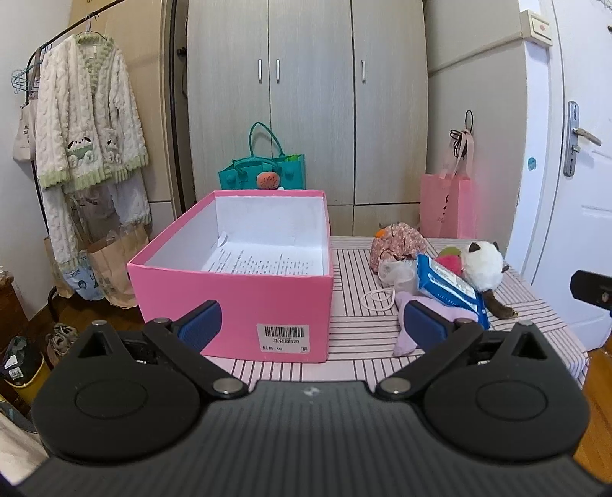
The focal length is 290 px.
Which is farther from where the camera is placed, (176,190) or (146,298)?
(176,190)

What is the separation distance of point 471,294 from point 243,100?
1077mm

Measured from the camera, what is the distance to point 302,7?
0.913 meters

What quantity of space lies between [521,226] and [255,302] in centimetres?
76.0

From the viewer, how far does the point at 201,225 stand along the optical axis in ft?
1.463

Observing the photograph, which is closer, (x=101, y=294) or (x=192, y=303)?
(x=192, y=303)

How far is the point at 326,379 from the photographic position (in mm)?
261

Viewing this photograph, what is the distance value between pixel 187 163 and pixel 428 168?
3.663ft

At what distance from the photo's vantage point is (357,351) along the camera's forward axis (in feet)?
0.976

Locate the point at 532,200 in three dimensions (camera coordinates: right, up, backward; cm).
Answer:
(61.8, 10.0, -60.9)

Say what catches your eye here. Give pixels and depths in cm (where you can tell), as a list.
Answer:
- striped table (359, 329): 33.2 cm
- purple plush (451, 313)
- cream cardigan (88, 115): 77.9 cm
- blue wipes pack (447, 284): 35.0 cm
- open pink box (233, 301): 24.8 cm
- floral cloth (397, 244): 45.0 cm

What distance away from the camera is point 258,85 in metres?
1.041

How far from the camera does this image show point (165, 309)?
0.258 metres

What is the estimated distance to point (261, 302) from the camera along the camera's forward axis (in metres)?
0.247

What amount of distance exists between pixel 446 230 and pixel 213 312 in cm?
96.1

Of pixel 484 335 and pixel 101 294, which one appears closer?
pixel 484 335

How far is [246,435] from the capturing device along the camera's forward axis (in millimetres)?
44

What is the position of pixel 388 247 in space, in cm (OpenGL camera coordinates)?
(12.8, -1.9, -45.5)
